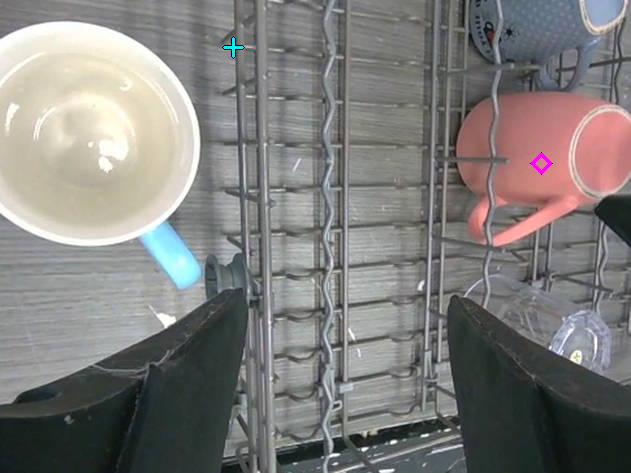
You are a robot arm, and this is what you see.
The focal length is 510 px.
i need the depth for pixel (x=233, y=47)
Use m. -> 0.312 metres
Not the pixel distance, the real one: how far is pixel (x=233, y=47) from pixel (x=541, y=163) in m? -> 0.201 metres
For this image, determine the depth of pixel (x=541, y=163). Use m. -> 0.304 metres
